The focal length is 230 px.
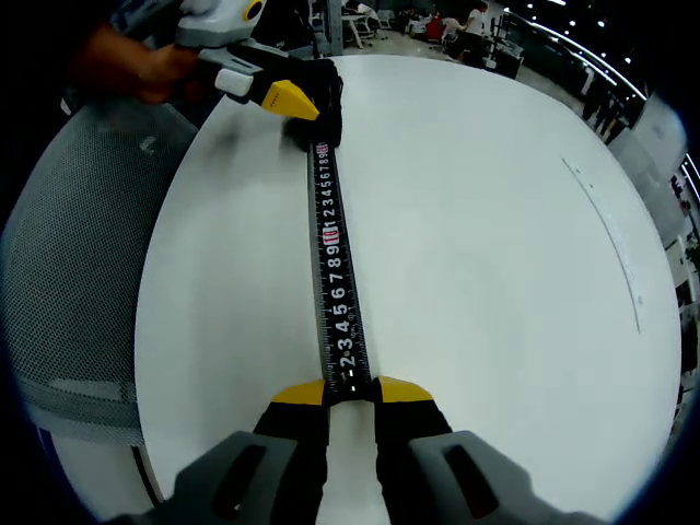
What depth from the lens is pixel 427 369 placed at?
128mm

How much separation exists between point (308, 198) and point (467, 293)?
0.140m

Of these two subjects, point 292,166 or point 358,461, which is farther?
point 292,166

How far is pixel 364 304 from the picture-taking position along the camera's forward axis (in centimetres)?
14.6

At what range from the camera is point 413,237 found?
16.5 centimetres

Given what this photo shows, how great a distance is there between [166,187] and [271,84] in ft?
0.644

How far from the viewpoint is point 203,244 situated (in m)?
0.168

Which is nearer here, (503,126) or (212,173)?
(212,173)

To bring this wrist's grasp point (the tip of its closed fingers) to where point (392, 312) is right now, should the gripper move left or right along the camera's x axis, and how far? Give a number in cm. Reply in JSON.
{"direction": "right", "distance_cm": 2.0}

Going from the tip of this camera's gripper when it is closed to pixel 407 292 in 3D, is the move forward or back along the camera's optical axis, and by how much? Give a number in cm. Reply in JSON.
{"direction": "forward", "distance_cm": 2.3}

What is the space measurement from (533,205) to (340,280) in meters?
0.215

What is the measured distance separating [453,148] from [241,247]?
0.234 meters

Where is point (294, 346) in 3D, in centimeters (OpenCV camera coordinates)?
(-3.7, 4.8, 13.5)

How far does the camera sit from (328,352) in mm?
117

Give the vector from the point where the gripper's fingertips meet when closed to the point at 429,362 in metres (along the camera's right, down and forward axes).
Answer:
(0.043, -0.004, 0.004)

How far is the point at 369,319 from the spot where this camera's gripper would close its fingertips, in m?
0.035

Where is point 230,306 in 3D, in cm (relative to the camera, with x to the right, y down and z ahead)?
(-8.8, 2.6, 14.6)

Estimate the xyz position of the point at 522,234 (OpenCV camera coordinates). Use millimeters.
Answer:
(152, -32, 167)

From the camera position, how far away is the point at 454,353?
13.1 cm

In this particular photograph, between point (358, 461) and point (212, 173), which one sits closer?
point (358, 461)

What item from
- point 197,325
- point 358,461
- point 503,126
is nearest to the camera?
point 358,461

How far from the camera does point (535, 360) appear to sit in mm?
123

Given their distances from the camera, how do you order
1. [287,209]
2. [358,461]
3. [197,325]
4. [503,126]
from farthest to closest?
[503,126]
[287,209]
[197,325]
[358,461]

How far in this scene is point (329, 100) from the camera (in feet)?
0.531

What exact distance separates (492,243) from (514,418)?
0.453 ft

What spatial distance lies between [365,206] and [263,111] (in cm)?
24.7

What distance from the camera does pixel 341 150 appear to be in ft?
0.681
